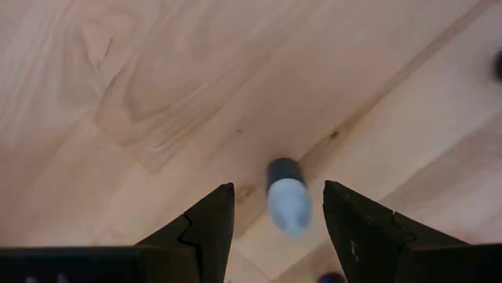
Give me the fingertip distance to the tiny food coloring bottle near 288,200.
about 1.1 cm

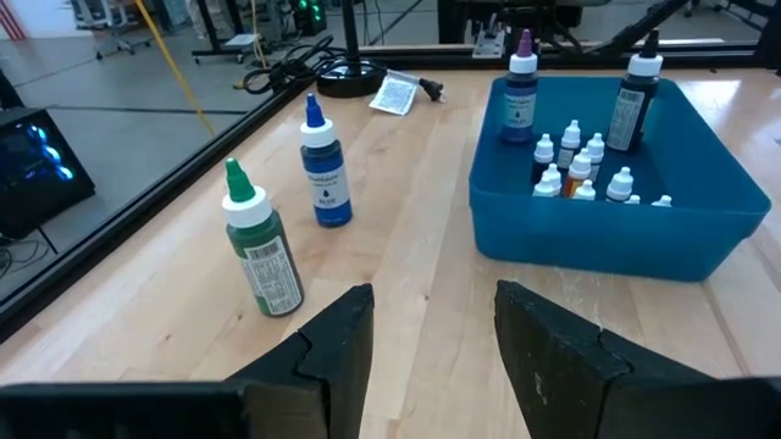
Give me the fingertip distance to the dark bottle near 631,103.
about 41.6 cm

